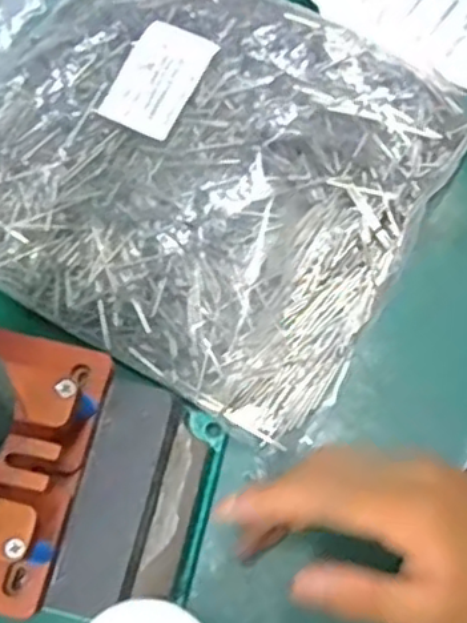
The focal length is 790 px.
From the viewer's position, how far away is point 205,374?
397mm

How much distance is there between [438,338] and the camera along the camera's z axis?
1.327 ft

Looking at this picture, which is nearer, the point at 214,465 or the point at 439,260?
the point at 214,465

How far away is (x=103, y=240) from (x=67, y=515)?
14.3 cm

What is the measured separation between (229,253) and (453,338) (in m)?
0.124

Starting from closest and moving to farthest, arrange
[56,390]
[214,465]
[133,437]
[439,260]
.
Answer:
[56,390]
[133,437]
[214,465]
[439,260]

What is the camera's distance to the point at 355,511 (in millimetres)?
308

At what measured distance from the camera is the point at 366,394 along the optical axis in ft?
1.308

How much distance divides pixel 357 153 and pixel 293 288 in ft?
0.259

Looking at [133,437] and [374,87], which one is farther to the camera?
[374,87]

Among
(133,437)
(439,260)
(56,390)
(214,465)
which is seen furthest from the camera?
(439,260)

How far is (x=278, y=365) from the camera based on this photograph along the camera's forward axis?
1.317ft

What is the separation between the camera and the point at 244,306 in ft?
1.331

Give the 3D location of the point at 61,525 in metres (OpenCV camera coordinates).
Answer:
(-0.070, 0.087, 0.319)

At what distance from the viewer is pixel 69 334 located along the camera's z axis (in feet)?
1.345

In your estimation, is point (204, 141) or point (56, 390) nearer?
point (56, 390)

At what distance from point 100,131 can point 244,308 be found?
0.114 metres

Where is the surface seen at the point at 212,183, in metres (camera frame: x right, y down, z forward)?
(-0.011, -0.065, 0.405)

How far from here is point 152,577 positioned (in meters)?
0.346

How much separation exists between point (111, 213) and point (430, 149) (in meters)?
0.172

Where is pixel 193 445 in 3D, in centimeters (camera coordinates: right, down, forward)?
(-1.9, 6.3, 36.7)

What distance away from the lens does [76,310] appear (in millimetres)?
401

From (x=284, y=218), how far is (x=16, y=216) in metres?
0.136
